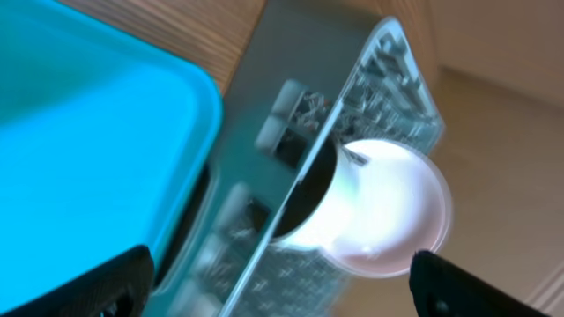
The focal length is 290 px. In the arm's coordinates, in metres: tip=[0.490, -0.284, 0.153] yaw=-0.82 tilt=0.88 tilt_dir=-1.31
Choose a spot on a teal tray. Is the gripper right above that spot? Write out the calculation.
Teal tray: at (110, 106)
Going straight down, the gripper lands at: (87, 81)
Error right in the picture ≈ 0.004 m
Error up in the picture ≈ -0.020 m
Picture right, in the arm's axes = (cos(yaw), sin(yaw)) = (cos(-0.82), sin(-0.82)) = (0.682, -0.731)
Picture up, in the arm's axes = (-sin(yaw), cos(yaw)) = (0.731, 0.682)
Move = error right * picture right + error up * picture up = 0.004 * (0.682, -0.731) + (-0.020) * (0.731, 0.682) = (-0.012, -0.017) m
Target = tip + move = (0.490, -0.284) + (-0.012, -0.017) = (0.478, -0.301) m
Distance to move = sqrt((-0.012)^2 + (-0.017)^2) = 0.021 m
Lined up (within 0.02 m)? 0.021 >= 0.02, so no
